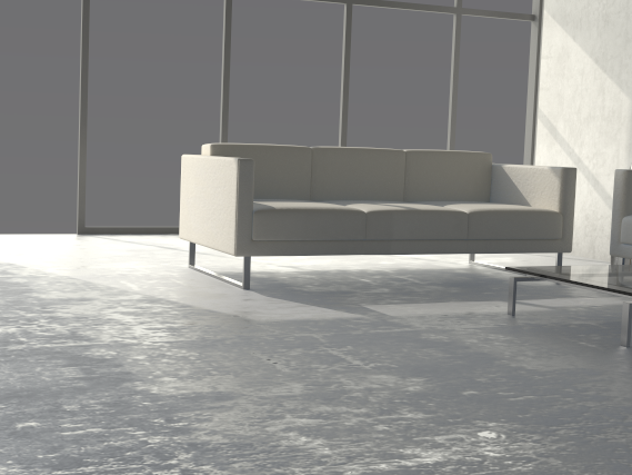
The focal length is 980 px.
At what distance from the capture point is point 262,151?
16.5ft

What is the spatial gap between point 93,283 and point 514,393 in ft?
7.51

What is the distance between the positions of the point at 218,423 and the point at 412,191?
3.31 metres

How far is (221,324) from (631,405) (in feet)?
4.82

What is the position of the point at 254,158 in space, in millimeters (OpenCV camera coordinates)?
(-313, -403, 5025)

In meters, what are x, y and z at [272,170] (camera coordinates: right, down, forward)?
(-0.22, -0.34, 5.08)

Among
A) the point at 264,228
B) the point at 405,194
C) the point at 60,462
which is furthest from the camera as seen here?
the point at 405,194

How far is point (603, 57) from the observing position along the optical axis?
637 cm

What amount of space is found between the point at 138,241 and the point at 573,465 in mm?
4518

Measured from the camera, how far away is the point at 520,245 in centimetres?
508

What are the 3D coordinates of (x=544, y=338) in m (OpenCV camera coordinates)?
(0.81, 0.36, 3.61)

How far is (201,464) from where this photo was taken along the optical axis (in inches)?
79.2

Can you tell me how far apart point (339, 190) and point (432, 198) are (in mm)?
582

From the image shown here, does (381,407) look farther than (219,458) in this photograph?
Yes

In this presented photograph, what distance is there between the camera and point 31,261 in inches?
200

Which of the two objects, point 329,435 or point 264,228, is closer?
point 329,435

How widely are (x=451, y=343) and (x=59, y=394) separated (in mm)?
1465

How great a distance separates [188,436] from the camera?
220 centimetres

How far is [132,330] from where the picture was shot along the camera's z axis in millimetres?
3365

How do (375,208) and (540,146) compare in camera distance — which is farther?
(540,146)

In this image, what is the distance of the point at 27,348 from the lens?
2998 millimetres

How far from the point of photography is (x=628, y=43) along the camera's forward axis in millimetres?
6179

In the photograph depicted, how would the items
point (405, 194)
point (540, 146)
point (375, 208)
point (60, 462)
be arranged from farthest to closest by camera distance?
1. point (540, 146)
2. point (405, 194)
3. point (375, 208)
4. point (60, 462)
